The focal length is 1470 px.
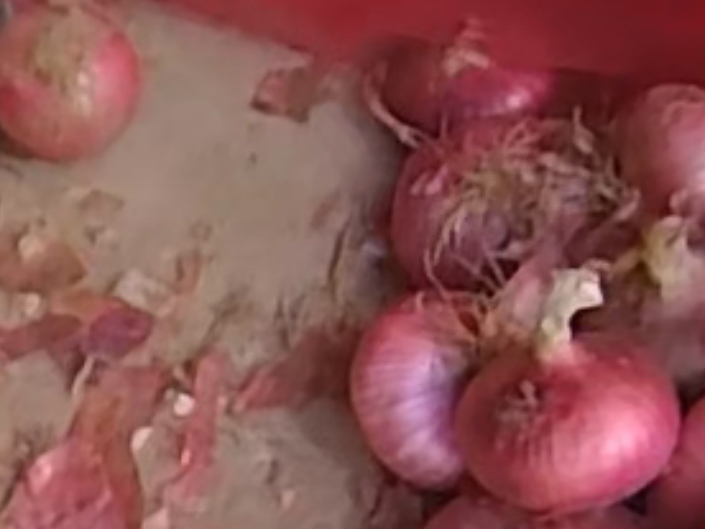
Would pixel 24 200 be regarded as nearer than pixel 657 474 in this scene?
No

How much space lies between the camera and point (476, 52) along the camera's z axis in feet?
2.378

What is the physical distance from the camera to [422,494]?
0.615m

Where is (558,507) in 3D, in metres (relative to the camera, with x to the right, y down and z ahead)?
(0.074, 0.089, 0.554)

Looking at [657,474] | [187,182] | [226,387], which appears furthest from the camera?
[187,182]

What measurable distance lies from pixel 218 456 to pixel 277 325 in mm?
75

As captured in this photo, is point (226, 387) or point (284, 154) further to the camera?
point (284, 154)

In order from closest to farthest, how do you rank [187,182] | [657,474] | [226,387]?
[657,474] < [226,387] < [187,182]

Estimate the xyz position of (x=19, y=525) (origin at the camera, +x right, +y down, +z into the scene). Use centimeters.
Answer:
(-14.3, 11.2, 62.2)

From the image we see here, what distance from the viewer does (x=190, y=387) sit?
65.1 centimetres

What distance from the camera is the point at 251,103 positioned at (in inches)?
30.36

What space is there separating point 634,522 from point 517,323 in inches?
3.61

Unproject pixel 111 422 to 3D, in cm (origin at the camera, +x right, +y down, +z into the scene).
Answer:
(-10.8, 7.1, 64.8)

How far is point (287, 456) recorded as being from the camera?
649 mm

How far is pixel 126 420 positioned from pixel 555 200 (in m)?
0.213

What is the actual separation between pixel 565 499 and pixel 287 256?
0.212m

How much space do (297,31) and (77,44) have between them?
0.137m

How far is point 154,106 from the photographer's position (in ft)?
2.538

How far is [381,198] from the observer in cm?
72.2

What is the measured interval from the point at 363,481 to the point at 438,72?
0.693 ft

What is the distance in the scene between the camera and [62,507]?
62.1 cm

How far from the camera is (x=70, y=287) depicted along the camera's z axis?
69.1cm
